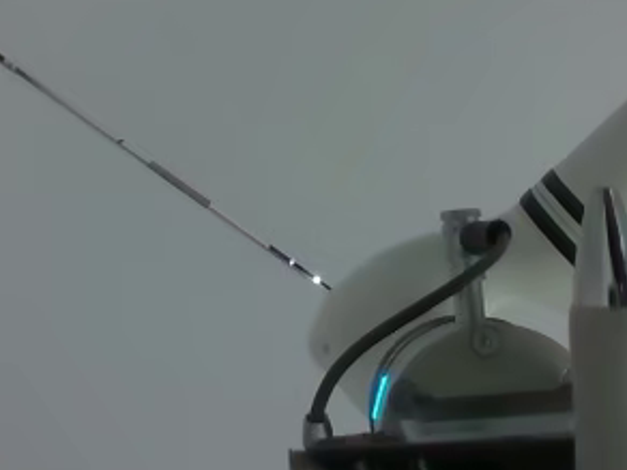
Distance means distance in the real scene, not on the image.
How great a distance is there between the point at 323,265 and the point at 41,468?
0.686ft

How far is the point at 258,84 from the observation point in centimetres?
75.8

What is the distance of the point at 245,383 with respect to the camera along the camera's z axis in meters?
0.79

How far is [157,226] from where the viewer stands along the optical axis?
77.2 centimetres

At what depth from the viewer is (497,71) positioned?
75.8 cm

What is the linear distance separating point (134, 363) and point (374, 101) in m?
0.21

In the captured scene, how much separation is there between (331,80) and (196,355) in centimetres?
18.4

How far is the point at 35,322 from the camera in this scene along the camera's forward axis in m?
0.78

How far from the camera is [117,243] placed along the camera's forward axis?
30.43 inches

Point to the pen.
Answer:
(615,441)

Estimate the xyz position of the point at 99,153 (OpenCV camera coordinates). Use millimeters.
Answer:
(-126, -48, 764)

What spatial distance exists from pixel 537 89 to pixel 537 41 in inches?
1.09

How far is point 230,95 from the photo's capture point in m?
0.76

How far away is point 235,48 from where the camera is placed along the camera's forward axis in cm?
75.5

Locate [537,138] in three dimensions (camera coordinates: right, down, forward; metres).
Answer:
(0.132, -0.057, 0.765)
